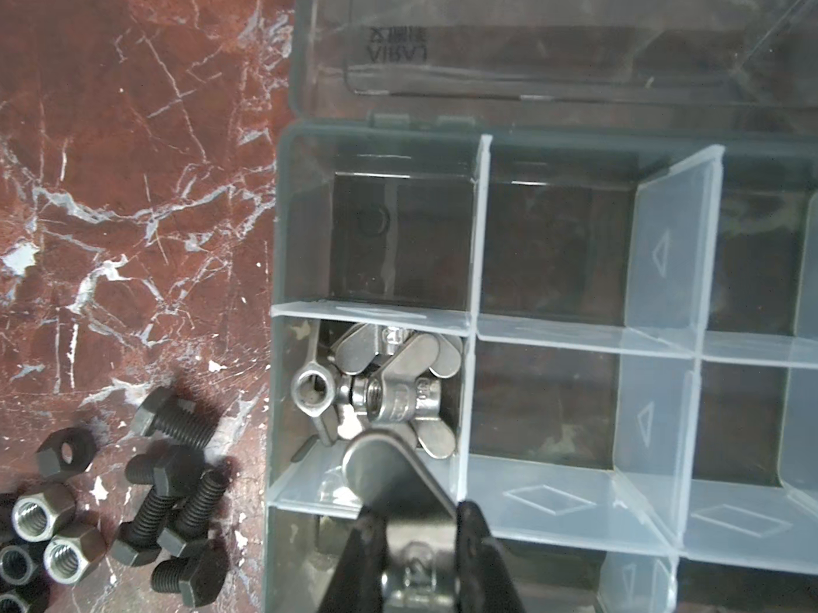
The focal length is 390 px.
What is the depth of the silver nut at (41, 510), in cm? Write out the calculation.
Real size ~ 2.4 cm
Opposite edges: (26, 492), (58, 529)
Size in pixels = sqrt((58 - 26)**2 + (529 - 492)**2) = 49 px
Distance from the camera = focal length * real size / size in pixels = 390 * 2.4 / 49 = 19.1 cm
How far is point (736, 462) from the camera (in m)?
0.182
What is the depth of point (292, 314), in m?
0.138
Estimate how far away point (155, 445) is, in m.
0.210
